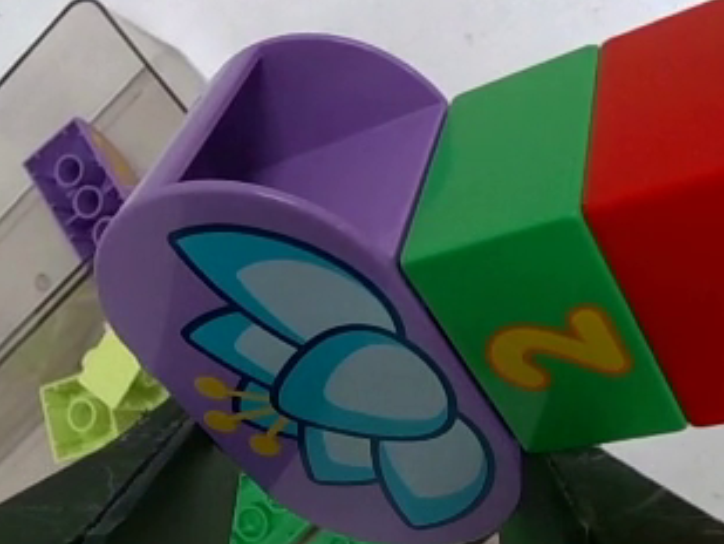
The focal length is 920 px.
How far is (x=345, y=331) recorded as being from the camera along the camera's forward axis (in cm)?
9.8

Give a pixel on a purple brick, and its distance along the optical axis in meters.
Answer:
(78, 174), 0.382 meters

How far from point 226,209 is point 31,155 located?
1.032 feet

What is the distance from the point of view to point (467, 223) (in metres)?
0.09

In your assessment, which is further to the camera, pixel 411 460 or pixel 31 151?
pixel 31 151

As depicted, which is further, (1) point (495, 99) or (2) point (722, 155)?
(1) point (495, 99)

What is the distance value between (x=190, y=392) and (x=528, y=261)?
1.89 inches

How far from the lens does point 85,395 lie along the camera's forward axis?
370 millimetres

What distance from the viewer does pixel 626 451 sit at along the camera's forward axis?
0.32 metres

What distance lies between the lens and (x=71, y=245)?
0.37m

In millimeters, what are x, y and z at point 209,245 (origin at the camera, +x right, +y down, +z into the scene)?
(-15, -3, 94)

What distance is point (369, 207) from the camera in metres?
0.10

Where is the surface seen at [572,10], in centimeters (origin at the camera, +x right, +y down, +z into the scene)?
(7.8, -9.6, 33.7)

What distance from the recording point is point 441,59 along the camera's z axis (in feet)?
1.15

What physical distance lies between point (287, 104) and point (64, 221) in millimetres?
281

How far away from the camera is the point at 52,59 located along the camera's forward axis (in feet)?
1.33

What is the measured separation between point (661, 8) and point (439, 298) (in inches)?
10.80

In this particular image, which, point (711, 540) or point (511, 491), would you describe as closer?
point (711, 540)
